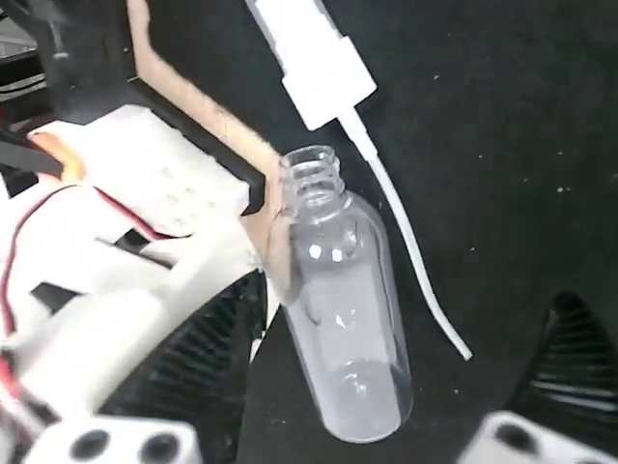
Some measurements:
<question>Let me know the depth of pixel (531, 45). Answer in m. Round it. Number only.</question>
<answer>0.12</answer>
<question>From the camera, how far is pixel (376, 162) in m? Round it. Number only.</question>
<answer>0.14</answer>
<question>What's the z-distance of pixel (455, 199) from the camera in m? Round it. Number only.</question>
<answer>0.15</answer>
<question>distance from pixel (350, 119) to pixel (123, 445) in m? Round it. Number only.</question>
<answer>0.10</answer>
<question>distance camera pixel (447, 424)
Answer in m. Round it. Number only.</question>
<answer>0.20</answer>
